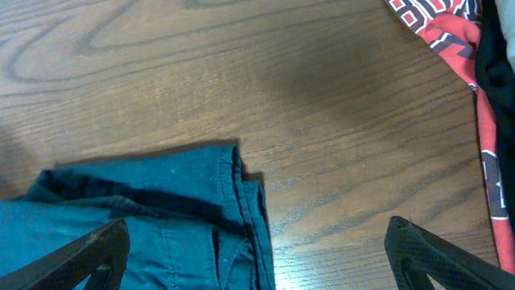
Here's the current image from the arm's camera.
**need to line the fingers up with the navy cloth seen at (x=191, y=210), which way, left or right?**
left

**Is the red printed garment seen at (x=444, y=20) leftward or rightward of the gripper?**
right

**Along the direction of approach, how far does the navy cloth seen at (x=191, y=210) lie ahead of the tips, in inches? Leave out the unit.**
4.7

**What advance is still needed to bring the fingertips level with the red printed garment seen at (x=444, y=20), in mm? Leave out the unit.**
146

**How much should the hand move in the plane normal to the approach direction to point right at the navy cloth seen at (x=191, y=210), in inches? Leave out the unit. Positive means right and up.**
-2.3, -3.3

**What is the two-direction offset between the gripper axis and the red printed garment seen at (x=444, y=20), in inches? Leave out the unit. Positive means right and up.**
5.6, 2.9

